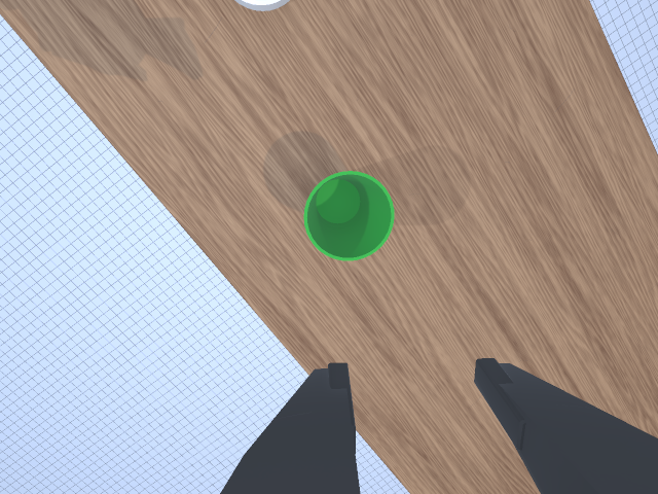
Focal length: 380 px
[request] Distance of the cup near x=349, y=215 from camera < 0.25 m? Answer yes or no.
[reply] no
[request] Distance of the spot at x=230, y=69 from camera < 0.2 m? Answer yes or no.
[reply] no
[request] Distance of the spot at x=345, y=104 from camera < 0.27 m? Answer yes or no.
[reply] no
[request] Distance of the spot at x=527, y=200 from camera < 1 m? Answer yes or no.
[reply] yes
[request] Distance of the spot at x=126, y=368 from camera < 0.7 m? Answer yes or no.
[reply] no
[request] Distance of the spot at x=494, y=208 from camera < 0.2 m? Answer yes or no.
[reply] no
